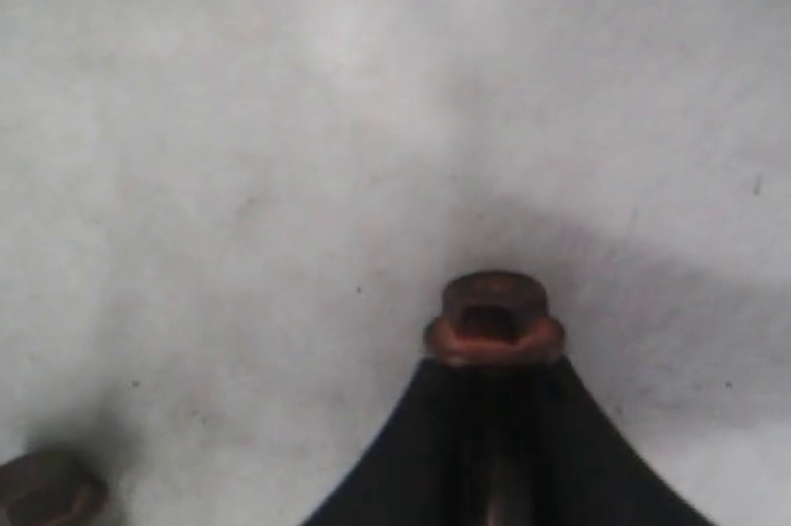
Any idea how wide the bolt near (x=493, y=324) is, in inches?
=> 0.6 inches
